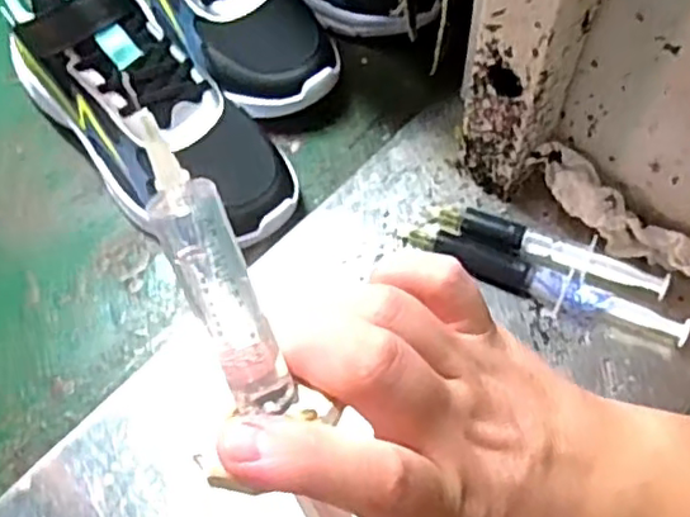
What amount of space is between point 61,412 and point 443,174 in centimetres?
27.6

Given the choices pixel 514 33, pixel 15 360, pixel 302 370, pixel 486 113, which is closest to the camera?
pixel 302 370

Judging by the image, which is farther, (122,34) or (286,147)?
(286,147)

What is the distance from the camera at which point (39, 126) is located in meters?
0.562

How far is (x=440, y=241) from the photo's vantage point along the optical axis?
1.498ft

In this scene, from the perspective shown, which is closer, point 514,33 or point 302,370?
point 302,370

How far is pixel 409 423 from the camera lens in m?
0.211

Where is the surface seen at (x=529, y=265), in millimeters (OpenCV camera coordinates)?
(106, 4, 436)

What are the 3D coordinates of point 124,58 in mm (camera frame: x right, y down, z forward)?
(-131, -119, 459)

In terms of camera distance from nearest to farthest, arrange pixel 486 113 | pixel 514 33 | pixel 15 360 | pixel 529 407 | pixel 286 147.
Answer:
pixel 529 407 < pixel 514 33 < pixel 486 113 < pixel 15 360 < pixel 286 147

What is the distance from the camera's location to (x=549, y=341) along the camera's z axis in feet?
1.419

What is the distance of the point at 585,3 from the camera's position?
0.354m

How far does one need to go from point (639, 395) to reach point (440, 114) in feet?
0.724

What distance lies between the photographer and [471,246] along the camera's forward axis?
0.453m

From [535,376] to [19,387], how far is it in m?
0.338

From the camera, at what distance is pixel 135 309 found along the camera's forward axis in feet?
1.609

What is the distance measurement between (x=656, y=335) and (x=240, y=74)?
0.316 metres

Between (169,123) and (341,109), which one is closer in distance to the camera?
(169,123)

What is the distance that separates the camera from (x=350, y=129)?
1.796ft

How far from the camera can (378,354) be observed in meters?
0.202

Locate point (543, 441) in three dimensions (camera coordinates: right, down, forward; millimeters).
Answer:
(62, 57, 236)

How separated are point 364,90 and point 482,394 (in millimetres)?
367

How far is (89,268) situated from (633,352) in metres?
0.342
